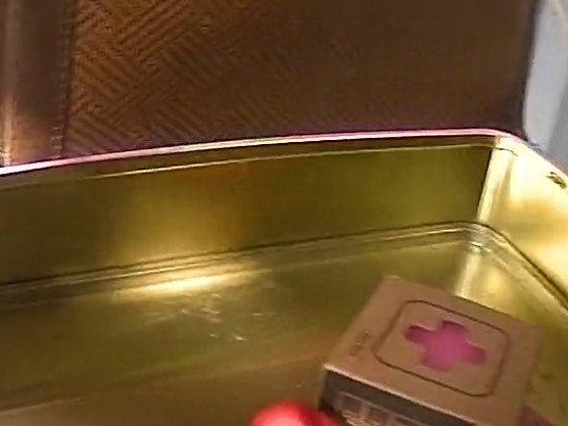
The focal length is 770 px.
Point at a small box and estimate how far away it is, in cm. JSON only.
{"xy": [434, 370], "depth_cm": 24.3}
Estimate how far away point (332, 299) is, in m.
0.351
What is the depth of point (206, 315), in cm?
33.2
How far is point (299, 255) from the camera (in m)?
0.367
